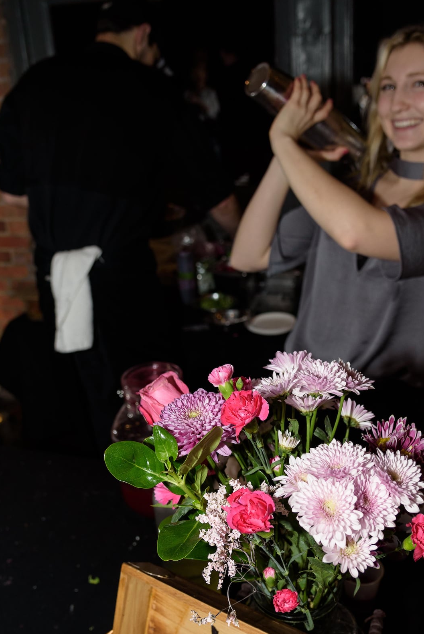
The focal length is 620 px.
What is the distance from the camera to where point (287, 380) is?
0.64 metres

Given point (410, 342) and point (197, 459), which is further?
point (410, 342)

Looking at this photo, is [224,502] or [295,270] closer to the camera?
[224,502]

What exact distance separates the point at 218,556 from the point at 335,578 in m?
0.16

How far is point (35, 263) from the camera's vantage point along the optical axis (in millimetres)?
2369

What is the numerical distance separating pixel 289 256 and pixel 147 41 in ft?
3.39

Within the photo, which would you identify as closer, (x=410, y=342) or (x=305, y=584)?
(x=305, y=584)

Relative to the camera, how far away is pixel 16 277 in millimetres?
3028

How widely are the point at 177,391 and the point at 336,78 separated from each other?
2.19m

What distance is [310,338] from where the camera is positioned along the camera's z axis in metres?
1.52

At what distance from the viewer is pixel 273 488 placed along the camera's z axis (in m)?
0.59

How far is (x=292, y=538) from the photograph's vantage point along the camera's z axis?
624mm

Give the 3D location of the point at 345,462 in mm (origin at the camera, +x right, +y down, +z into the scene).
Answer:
(119, 130, 541)

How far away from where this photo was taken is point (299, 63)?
2548 mm

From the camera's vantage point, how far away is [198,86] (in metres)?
2.80

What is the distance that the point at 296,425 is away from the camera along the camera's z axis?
0.63 metres

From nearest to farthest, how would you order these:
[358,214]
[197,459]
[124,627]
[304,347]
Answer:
[197,459] → [124,627] → [358,214] → [304,347]

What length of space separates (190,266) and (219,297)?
18 cm

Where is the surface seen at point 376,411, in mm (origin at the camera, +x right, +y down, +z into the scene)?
(333, 192, 1228)

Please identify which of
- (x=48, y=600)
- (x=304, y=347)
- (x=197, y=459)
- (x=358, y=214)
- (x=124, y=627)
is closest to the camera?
(x=197, y=459)

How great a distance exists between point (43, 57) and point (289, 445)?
2640 millimetres

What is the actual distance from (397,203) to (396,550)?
3.64ft

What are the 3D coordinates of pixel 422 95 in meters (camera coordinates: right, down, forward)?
(0.46, -0.48, 1.38)
